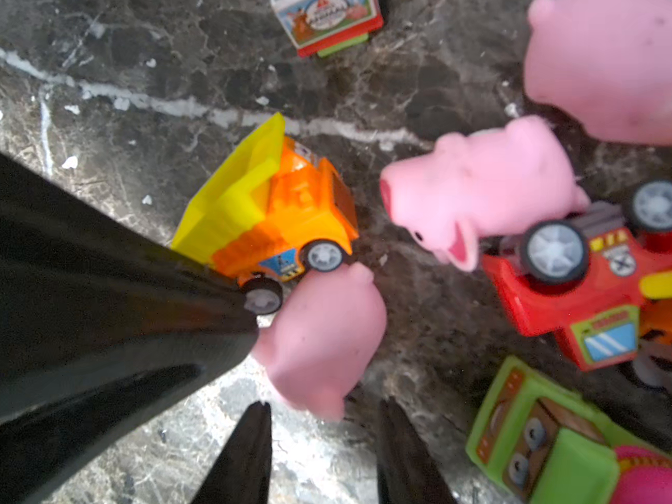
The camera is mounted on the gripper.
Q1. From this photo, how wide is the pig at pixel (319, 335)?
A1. Around 2.9 centimeters, I'd say.

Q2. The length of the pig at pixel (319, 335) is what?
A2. It measures roughly 4.2 centimeters.

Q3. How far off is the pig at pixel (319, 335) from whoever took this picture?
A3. It's roughly 9.6 centimeters from the lens.

